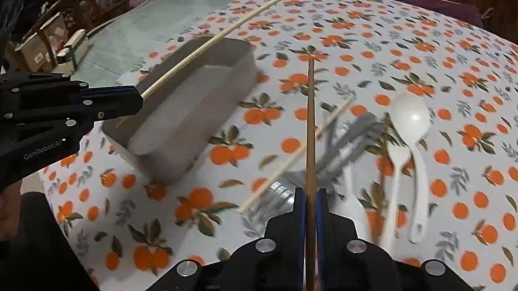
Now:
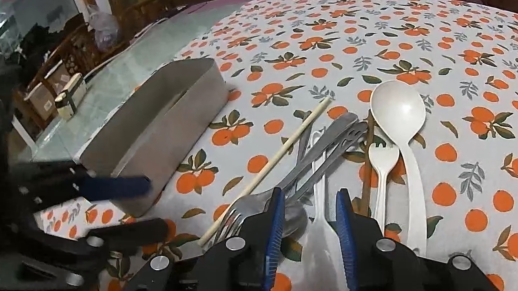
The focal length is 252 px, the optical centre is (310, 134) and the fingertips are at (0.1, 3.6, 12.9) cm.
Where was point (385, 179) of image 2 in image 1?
[399, 171]
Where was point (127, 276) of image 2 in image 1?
[157, 242]
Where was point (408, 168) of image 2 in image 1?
[417, 165]
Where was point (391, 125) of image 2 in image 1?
[404, 129]
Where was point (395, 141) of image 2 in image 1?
[406, 143]
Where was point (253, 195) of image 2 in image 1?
[290, 172]
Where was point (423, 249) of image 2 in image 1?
[425, 226]
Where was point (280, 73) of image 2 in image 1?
[305, 64]
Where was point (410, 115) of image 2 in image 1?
[418, 123]
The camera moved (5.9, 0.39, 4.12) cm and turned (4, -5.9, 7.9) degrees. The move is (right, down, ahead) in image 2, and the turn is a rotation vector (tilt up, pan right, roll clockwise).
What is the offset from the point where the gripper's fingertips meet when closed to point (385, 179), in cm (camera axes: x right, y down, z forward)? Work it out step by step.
Match in image 1: (399, 171)
Lens distortion: too large to triangulate
Depth by eye ≈ 17.5 cm
Right of the camera ≈ 5.4 cm
Down from the camera ≈ 3.2 cm
From the fingertips = (right, down, depth) - fingertips = (5.4, 3.2, 17.5) - (0.1, 3.6, 12.9) = (5.3, -0.4, 4.6) cm
Between the fingers? no
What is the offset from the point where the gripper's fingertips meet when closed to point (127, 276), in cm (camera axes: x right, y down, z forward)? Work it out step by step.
Match in image 1: (157, 242)
Lens distortion: too large to triangulate
Depth by eye ≈ 15.8 cm
Right of the camera ≈ -17.0 cm
Down from the camera ≈ 13.2 cm
From the fingertips = (right, down, depth) - fingertips = (-17.0, 13.2, 15.8) - (0.1, 3.6, 12.9) = (-17.1, 9.6, 2.9) cm
Between the fingers? no
